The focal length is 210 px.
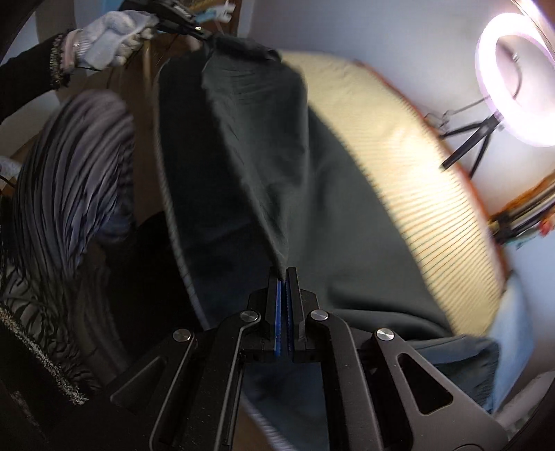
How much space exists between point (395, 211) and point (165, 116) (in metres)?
0.314

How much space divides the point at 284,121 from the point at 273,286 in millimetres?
181

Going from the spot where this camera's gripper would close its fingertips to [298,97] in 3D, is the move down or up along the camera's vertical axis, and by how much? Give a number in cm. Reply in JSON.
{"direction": "up", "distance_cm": 19.2}

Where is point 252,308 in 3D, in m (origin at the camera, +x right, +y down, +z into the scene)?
(-0.011, 0.037, 0.086)

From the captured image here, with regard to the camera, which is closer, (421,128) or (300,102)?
(300,102)

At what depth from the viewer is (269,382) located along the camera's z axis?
0.387 feet

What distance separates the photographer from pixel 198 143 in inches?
7.35

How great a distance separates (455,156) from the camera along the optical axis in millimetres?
310

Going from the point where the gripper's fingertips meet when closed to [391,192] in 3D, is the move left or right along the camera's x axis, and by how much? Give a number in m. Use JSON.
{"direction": "right", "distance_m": 0.161}

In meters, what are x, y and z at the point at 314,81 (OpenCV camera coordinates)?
(0.075, -0.288, 0.368)

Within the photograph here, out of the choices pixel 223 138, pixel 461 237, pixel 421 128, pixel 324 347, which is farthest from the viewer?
pixel 421 128

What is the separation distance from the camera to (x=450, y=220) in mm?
282

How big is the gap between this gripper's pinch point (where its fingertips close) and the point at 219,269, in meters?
0.046

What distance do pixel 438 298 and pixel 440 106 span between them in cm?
49.0

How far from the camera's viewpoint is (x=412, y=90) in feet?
1.436

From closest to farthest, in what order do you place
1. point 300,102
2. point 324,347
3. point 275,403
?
1. point 324,347
2. point 275,403
3. point 300,102

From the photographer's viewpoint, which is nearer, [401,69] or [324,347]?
[324,347]

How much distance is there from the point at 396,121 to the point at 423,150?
82 mm

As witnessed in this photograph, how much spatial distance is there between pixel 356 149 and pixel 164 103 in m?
0.275

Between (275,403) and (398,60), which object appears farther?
(398,60)

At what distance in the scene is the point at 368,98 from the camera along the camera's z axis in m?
0.377

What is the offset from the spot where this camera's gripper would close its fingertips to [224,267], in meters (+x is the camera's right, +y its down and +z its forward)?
(-0.039, -0.004, 0.018)

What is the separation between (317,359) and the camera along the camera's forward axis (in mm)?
66

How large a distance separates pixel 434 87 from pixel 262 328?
65.3 cm

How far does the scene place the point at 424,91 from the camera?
1.326 feet

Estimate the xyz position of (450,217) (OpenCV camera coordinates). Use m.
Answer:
(0.302, -0.008, 0.285)

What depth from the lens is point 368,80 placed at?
42.7 cm
